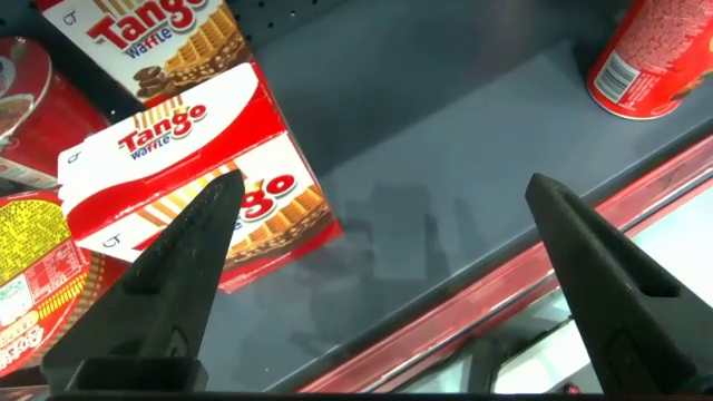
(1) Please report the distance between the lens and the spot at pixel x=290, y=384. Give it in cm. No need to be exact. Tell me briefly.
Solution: Its depth is about 24 centimeters.
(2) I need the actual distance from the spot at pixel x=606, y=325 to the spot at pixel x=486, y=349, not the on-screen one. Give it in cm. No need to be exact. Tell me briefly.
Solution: Just about 22 centimeters.
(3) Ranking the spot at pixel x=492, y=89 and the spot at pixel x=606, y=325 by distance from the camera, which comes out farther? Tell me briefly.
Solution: The spot at pixel x=492, y=89 is farther.
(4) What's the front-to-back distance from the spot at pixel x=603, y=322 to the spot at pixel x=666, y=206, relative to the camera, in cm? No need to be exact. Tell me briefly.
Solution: Roughly 21 centimeters farther from the camera.
